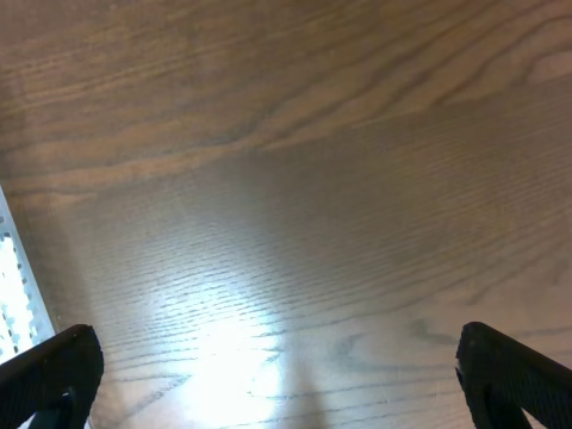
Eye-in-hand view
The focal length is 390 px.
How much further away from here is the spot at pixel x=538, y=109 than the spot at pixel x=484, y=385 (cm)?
23.3 cm
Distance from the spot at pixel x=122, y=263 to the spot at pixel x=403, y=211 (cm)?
24.5 cm
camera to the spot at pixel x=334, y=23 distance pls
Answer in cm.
29.6 cm
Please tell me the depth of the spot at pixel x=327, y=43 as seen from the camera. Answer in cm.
29.9 cm
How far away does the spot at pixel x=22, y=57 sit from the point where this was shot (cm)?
28.9 cm
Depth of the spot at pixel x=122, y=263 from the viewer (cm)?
32.8 cm
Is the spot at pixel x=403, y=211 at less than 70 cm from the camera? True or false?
True
